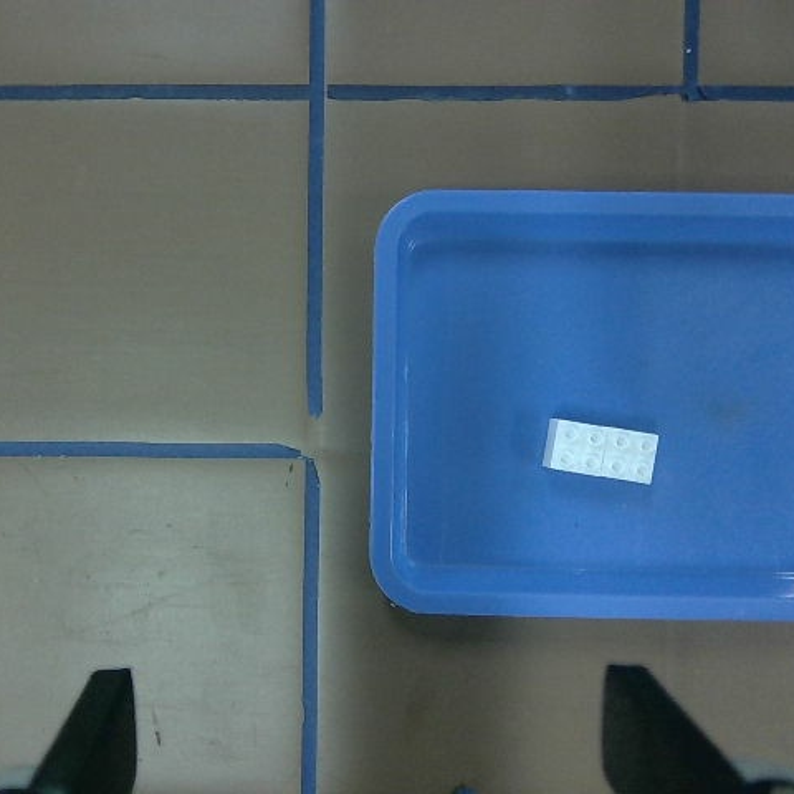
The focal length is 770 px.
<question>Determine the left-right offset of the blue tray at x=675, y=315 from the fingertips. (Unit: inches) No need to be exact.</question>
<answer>right by 9</answer>
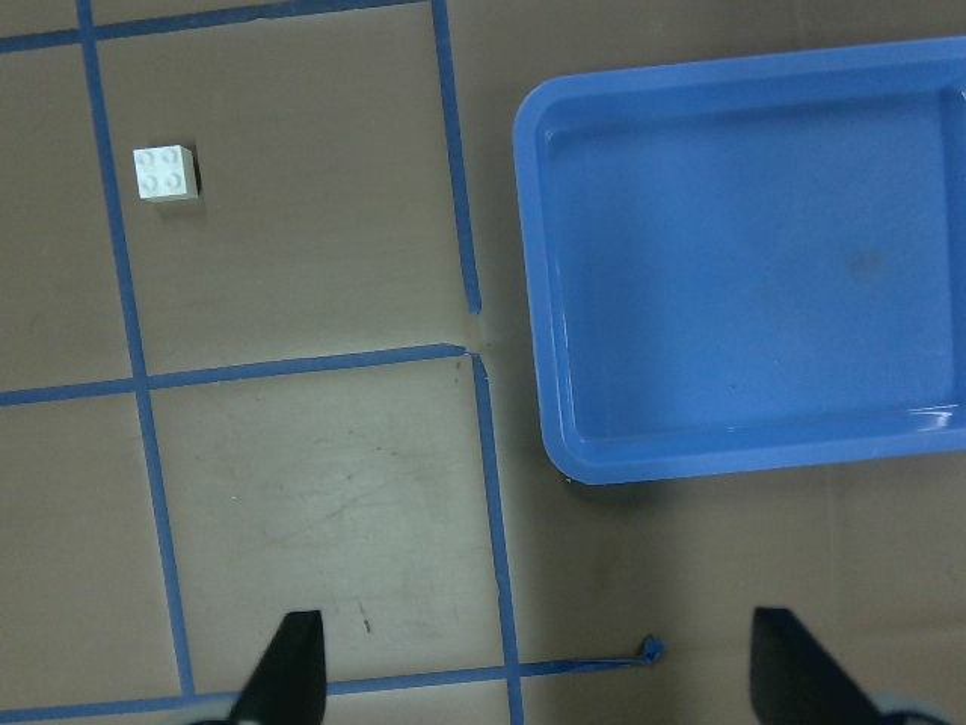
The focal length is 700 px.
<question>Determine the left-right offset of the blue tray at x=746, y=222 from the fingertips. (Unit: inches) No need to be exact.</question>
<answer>right by 6</answer>
